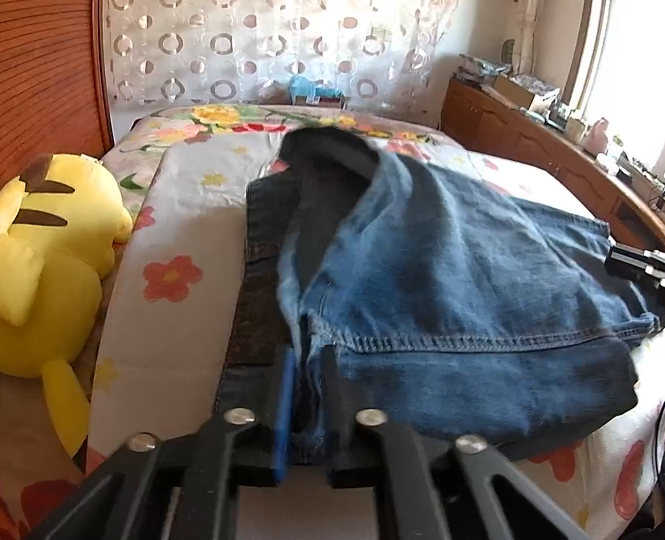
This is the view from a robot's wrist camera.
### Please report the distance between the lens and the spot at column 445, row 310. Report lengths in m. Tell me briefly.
In camera coordinates, the spot at column 445, row 310 has a depth of 0.162 m.

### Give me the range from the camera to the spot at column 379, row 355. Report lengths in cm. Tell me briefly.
The z-distance from the camera to the spot at column 379, row 355 is 14.1 cm.

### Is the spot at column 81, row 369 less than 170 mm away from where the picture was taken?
no

